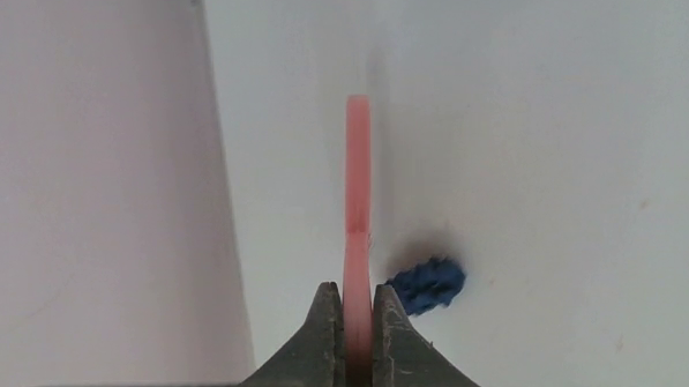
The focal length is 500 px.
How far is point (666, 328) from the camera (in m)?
0.22
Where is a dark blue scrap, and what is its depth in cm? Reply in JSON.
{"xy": [428, 284], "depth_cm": 28.1}
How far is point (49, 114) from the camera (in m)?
0.37
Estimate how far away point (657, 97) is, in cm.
20.3
